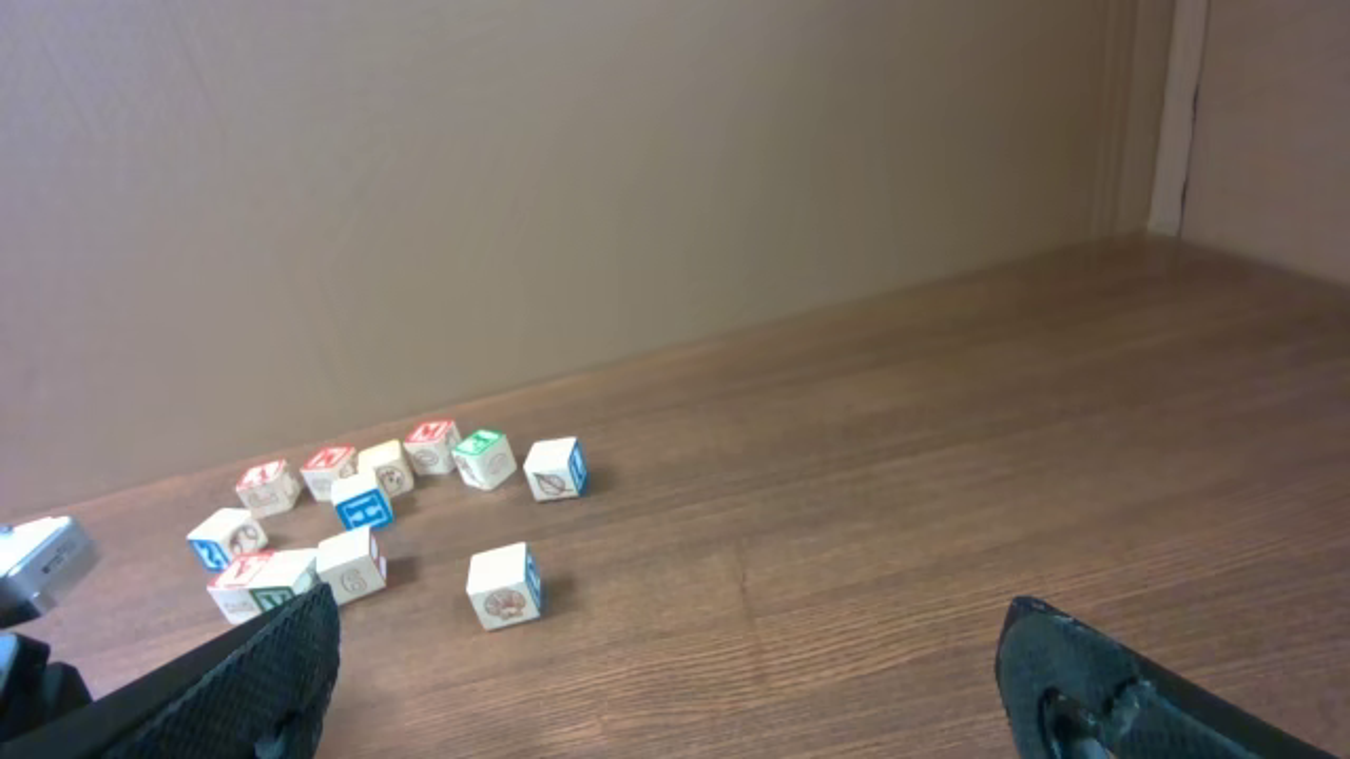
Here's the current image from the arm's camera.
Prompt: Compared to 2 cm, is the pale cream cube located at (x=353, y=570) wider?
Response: yes

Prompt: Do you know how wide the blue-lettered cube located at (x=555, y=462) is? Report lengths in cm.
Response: 3.8

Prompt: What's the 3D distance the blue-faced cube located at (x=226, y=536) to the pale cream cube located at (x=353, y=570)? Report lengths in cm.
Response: 12.6

